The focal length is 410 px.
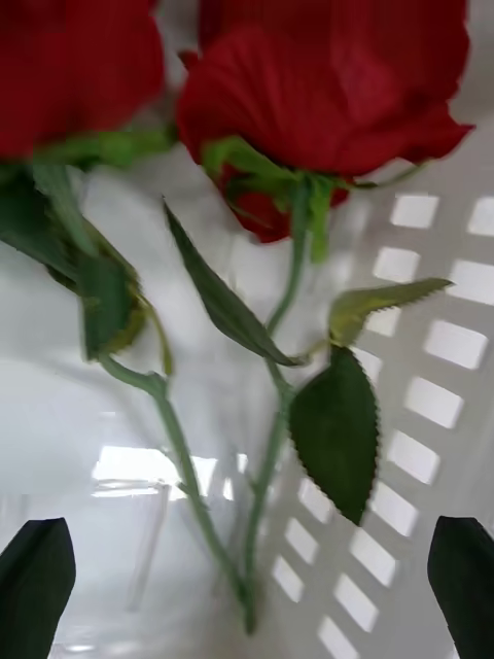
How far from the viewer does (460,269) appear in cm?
16.0

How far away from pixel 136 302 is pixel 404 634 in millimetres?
170

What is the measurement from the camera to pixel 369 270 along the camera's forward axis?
19.3 cm

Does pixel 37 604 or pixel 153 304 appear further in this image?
pixel 153 304

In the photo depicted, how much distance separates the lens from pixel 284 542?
8.71 inches

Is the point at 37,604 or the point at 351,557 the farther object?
the point at 351,557

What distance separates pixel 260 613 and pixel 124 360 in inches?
6.88

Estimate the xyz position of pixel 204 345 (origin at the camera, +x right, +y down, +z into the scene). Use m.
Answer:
(-0.016, 0.006, 0.177)

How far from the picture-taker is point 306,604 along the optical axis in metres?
0.20

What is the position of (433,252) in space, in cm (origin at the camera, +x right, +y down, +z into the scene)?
(8.1, -3.3, 17.0)

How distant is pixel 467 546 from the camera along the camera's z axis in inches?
3.31

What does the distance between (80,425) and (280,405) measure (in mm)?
91

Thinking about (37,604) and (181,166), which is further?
(181,166)

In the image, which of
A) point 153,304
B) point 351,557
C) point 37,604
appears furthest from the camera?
point 351,557

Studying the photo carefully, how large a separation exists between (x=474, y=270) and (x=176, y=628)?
0.763 ft

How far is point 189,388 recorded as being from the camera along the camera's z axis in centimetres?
18.0

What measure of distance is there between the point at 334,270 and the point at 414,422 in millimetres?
78

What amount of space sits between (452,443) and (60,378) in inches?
6.01

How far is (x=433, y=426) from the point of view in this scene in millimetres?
162

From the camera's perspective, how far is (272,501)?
222 mm

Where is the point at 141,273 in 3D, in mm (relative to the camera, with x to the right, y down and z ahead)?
(-39, -22, 156)

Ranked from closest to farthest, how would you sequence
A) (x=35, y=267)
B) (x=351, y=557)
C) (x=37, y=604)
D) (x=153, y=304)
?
(x=37, y=604)
(x=35, y=267)
(x=153, y=304)
(x=351, y=557)

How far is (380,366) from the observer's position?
0.607 feet
